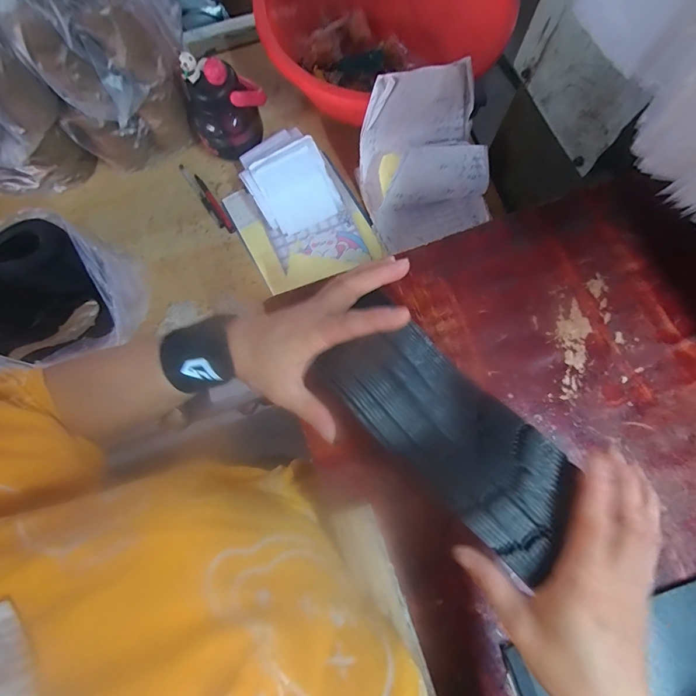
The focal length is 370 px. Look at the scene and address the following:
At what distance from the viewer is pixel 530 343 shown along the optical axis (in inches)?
14.45

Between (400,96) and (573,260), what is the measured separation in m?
0.334

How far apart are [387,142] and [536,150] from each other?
0.247 m

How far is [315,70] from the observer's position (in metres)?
0.675

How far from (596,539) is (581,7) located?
0.411 m

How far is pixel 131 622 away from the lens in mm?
162

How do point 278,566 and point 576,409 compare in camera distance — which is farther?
point 576,409

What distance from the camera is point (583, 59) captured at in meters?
0.391

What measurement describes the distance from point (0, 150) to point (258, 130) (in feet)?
1.259

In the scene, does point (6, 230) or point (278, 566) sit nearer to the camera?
point (278, 566)

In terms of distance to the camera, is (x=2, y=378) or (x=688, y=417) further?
(x=688, y=417)

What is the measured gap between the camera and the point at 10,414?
250mm

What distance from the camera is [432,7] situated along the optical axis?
0.715 m

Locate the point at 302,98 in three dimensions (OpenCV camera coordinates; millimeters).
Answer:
(-91, -497, 729)

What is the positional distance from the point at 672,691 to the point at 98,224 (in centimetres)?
94.6

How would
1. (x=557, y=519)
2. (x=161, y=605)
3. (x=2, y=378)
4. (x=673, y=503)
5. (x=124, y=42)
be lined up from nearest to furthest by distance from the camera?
(x=161, y=605) → (x=557, y=519) → (x=2, y=378) → (x=673, y=503) → (x=124, y=42)

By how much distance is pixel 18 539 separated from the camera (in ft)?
0.560

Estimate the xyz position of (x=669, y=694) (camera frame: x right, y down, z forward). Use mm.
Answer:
(260, 280, 296)

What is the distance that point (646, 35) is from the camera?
277 mm

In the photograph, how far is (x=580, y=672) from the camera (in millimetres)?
196

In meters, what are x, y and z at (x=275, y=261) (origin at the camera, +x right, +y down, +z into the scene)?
(-0.124, -0.147, 0.626)

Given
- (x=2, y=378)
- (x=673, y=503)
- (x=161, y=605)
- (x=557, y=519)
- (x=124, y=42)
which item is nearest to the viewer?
(x=161, y=605)

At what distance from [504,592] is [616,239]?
365 millimetres
